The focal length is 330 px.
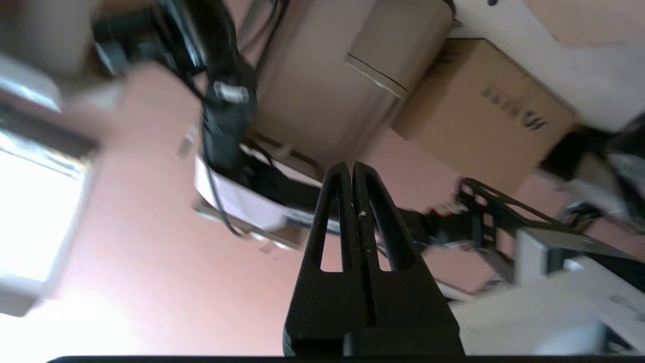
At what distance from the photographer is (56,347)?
5.768 feet
